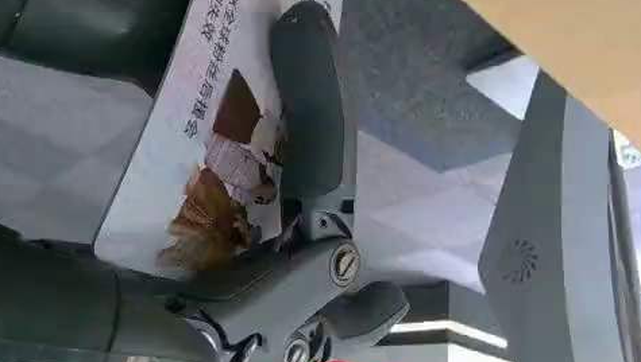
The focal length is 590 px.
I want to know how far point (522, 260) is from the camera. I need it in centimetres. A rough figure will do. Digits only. 117
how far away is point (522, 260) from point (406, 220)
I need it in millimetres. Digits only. 1211
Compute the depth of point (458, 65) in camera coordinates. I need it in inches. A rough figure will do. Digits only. 56
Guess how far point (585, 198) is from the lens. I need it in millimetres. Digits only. 1209
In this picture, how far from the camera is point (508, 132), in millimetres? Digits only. 1684
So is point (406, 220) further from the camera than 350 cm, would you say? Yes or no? No.
